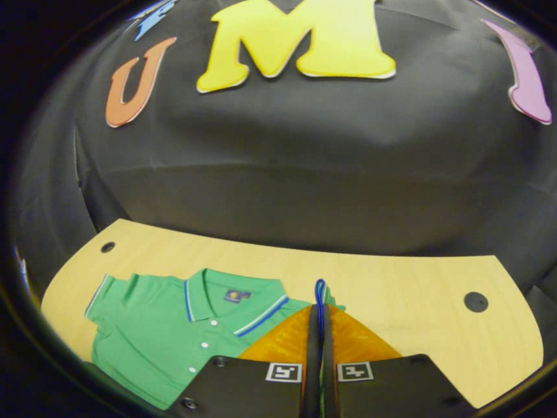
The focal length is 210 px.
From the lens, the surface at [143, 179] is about 456 mm away.
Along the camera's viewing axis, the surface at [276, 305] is 273 mm out.
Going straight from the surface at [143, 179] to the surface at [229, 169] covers 279 mm.
